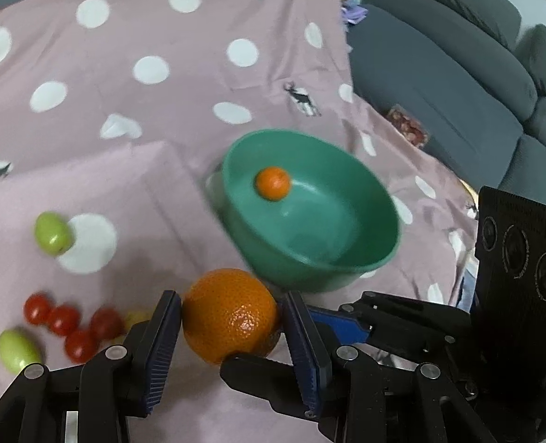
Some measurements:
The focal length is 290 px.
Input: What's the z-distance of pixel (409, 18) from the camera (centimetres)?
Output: approximately 70.5 centimetres
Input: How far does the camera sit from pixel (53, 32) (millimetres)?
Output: approximately 321 millimetres
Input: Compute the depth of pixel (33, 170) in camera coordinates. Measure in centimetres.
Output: approximately 23.9 centimetres
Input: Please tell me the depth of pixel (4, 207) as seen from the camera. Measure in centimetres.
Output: approximately 21.1 centimetres
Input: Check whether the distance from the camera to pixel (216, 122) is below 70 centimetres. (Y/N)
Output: Y
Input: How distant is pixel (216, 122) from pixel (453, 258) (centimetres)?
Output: approximately 50.0 centimetres
